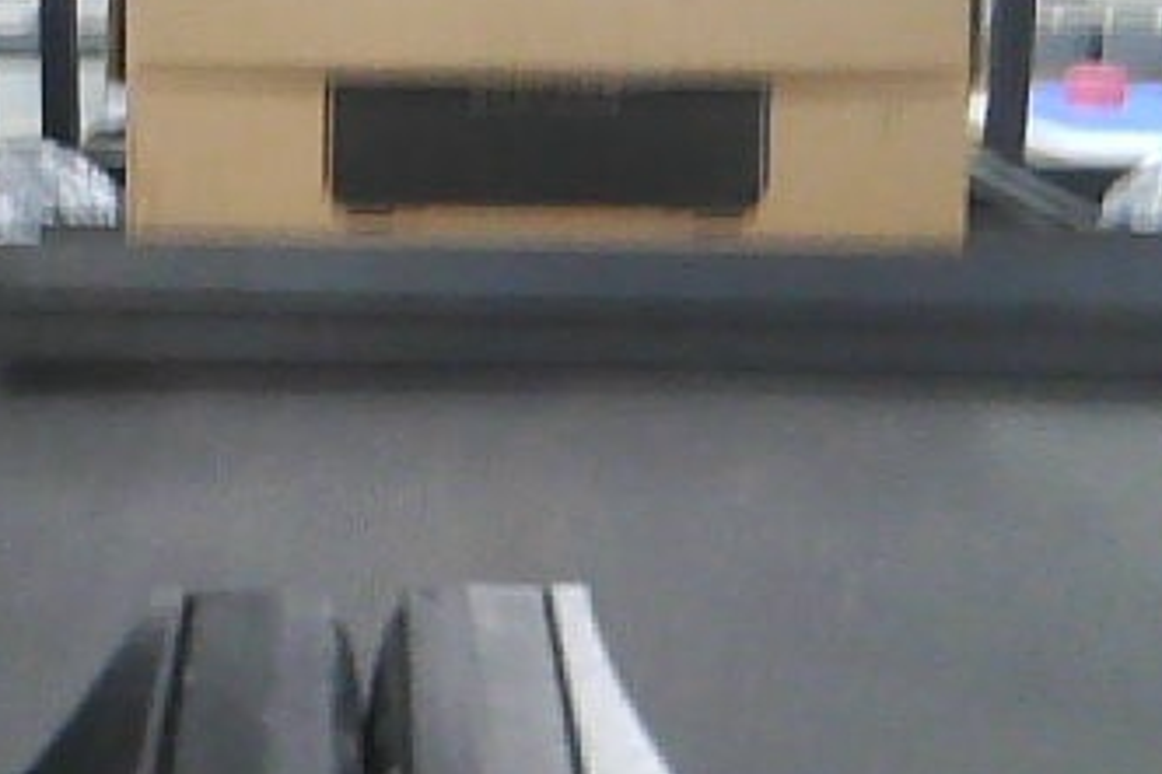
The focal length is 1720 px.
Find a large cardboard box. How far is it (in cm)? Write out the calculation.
Pixel: (526, 40)
Endpoints: (131, 40), (967, 40)
Apparent span = 967 - 131 = 836 px
Actual span ≈ 43.7 cm
Depth = focal length × actual span / apparent span = 1720 × 43.7 / 836 = 89.9 cm
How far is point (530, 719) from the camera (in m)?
0.095
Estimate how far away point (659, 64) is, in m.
0.893
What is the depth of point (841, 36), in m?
0.891
